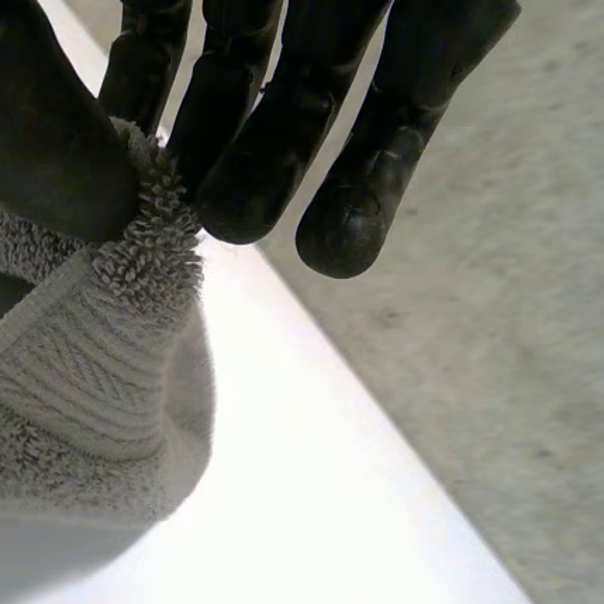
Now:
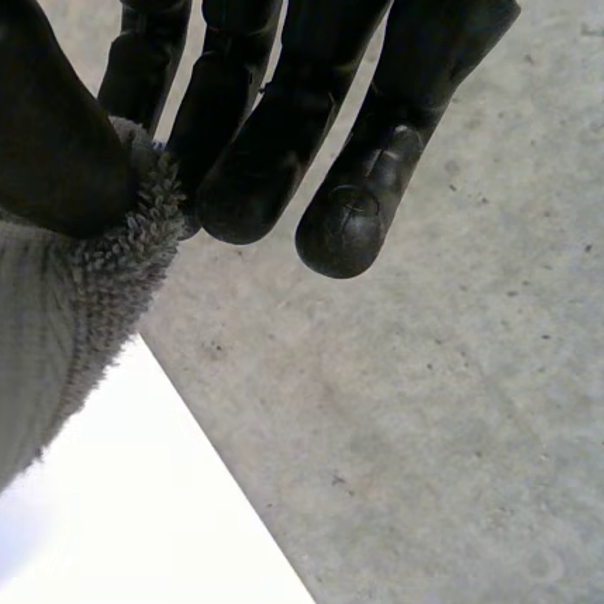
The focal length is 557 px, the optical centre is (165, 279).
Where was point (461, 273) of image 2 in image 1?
out of view
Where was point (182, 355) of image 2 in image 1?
[349, 324]
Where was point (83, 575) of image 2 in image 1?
[313, 541]
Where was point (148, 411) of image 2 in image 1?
[327, 381]
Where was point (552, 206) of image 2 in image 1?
out of view
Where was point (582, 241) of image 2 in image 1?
out of view
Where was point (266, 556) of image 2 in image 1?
[463, 535]
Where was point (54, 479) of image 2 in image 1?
[266, 444]
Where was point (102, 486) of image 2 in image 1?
[307, 453]
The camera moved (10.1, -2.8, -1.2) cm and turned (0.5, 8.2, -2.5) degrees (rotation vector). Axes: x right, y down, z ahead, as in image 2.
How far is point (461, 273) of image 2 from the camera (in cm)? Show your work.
In image 1: out of view, so can't triangulate
Depth by eye: about 56.6 cm
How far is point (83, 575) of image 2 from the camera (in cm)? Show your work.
In image 1: (313, 541)
Lens distortion: small
With the camera's turn undone = (313, 541) rotated by (-0.5, -8.2, 2.5) degrees = (219, 545)
Shift in x = 219 - 83 = 136 px
Pixels from centre = 219 - 165 = 54 px
Depth = (focal length * move right - pixels from centre * move ahead) / shift = (557 * 10.1 - 54 * (-1.2)) / 136 = (5625.7 - (-64.8)) / 136 = 5690.5 / 136 = 41.8 cm
